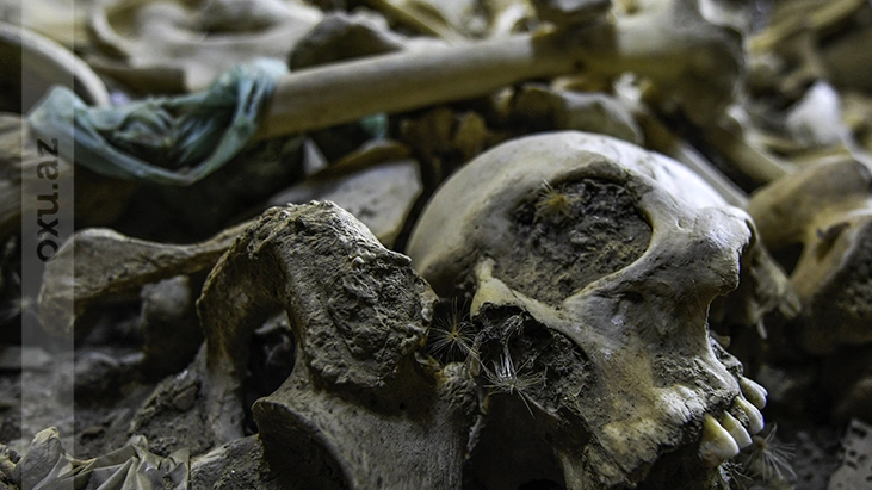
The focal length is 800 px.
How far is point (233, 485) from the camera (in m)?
0.258
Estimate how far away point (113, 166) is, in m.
0.340
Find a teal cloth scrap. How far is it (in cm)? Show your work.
Location: (161, 128)
Opposite edges: (36, 131), (267, 103)
Apparent size = √((267 - 36)² + (131 - 103)²) = 233 px
True size ≈ 10.3 cm
Depth = focal length × true size / apparent size = 800 × 10.3 / 233 = 35.4 cm
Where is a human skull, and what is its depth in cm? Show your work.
Location: (600, 304)
Opposite edges: (500, 147), (709, 478)
Apparent size = √((709 - 500)² + (478 - 147)²) = 391 px
True size ≈ 12.9 cm
Depth = focal length × true size / apparent size = 800 × 12.9 / 391 = 26.4 cm
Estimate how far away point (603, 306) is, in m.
0.258
